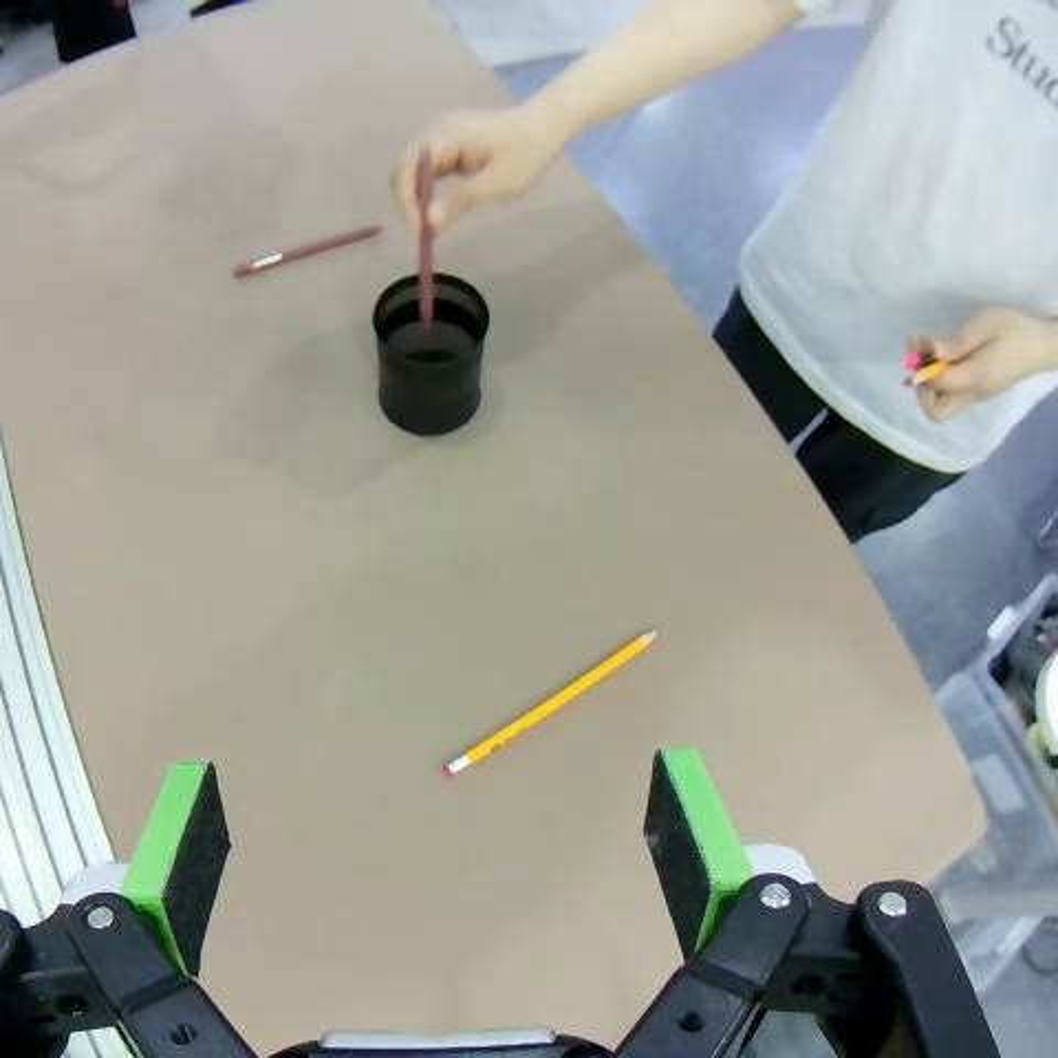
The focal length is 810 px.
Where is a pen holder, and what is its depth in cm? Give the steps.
Position in the image: (430, 364)
Edges: (380, 354), (481, 354)
Size in the image = 481 - 380 = 101 px
True size ≈ 7.1 cm
Depth = focal length * true size / size in the image = 810 * 7.1 / 101 = 56.9 cm
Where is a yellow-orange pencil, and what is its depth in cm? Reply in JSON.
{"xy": [640, 644], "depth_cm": 55.5}
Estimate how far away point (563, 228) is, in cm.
70.8
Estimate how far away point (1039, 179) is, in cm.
42.4
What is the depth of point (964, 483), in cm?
163.7
